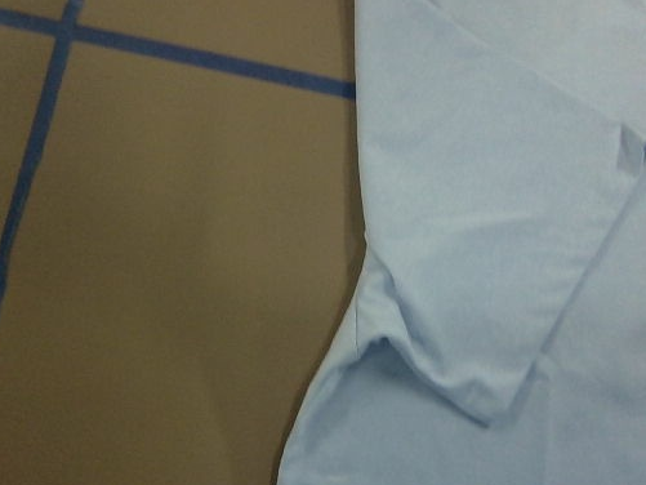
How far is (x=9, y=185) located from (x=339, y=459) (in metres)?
0.230

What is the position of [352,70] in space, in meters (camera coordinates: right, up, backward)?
(0.017, 0.097, -0.344)

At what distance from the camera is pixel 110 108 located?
1.088ft

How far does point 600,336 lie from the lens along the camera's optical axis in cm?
32.6

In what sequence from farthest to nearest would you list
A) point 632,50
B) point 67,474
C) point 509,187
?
point 632,50 → point 509,187 → point 67,474

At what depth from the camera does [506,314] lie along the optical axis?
0.324 metres

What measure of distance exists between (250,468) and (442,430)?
102mm

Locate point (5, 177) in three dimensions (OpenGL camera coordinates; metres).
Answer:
(-0.174, 0.036, -0.320)

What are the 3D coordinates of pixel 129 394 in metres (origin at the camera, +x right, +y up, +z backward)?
(-0.101, -0.079, -0.307)

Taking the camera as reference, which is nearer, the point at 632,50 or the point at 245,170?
the point at 245,170

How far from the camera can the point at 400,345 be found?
1.025ft

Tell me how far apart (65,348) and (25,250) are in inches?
2.25

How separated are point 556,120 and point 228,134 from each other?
7.21 inches

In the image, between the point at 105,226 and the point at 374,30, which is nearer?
the point at 105,226

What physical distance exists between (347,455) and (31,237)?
203 millimetres

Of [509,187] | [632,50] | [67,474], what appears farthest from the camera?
[632,50]

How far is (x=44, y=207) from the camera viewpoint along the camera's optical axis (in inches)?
12.53

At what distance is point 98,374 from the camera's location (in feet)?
1.009

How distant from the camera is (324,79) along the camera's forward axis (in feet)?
1.122

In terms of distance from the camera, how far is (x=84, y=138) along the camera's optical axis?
328 mm

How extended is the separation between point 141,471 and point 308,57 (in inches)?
9.56

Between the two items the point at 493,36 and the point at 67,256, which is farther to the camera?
the point at 493,36

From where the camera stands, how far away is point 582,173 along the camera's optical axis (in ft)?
1.115
